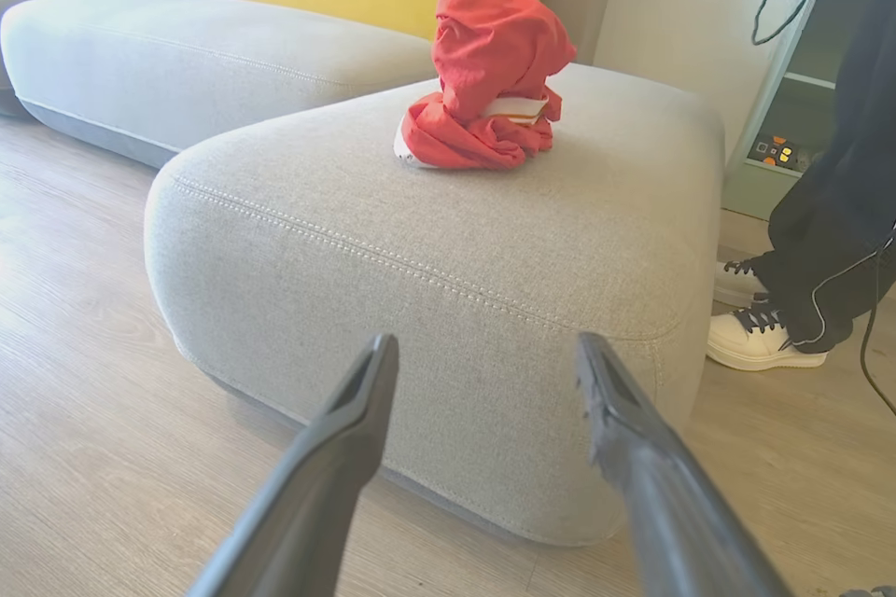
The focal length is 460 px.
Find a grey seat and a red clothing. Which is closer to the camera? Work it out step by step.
Grey seat: at (429, 249), depth ≈ 36.0 cm
Red clothing: at (480, 110), depth ≈ 41.6 cm
Comparison: 36.0 < 41.6
Closer to the camera: grey seat
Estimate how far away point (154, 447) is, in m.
0.546
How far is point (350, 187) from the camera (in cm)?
40.5
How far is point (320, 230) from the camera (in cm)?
37.9
